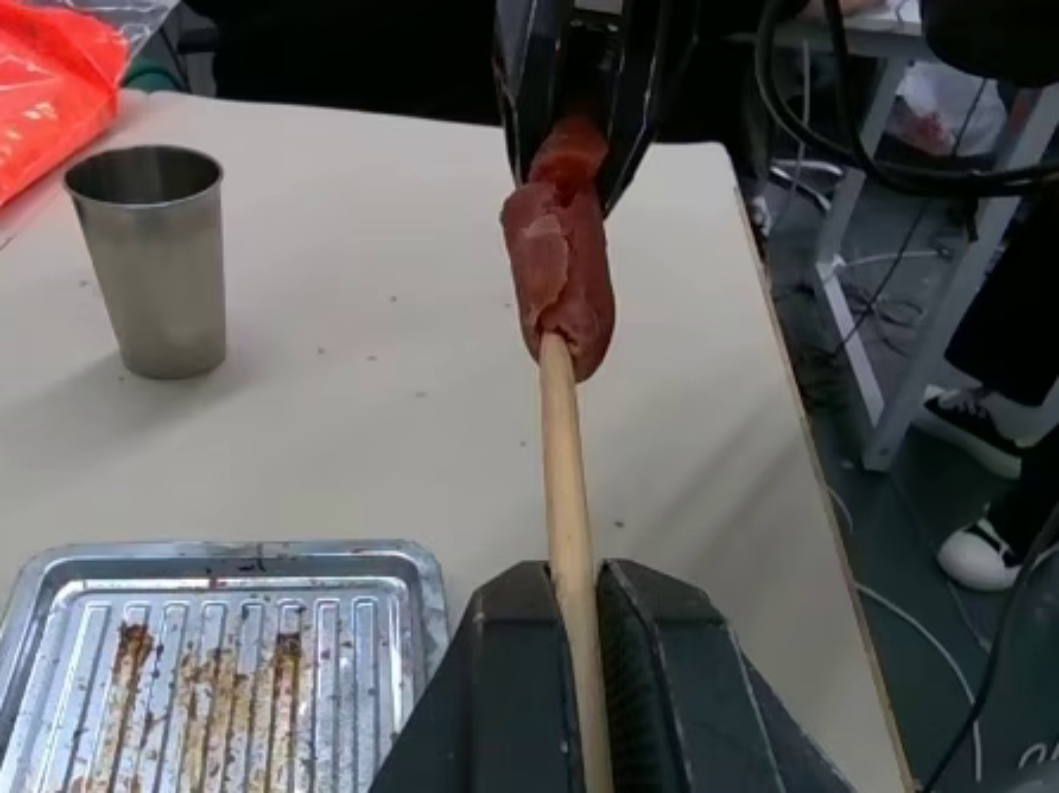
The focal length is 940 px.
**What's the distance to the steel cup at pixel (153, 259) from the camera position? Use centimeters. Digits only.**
38.0

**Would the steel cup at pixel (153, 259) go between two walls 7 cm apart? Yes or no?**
yes

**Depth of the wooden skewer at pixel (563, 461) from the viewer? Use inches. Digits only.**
4.4

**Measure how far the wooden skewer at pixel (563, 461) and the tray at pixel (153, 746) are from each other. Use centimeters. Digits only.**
19.9

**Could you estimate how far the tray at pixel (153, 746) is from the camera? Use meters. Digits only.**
0.265

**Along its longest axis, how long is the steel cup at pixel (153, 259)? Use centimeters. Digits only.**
9.9

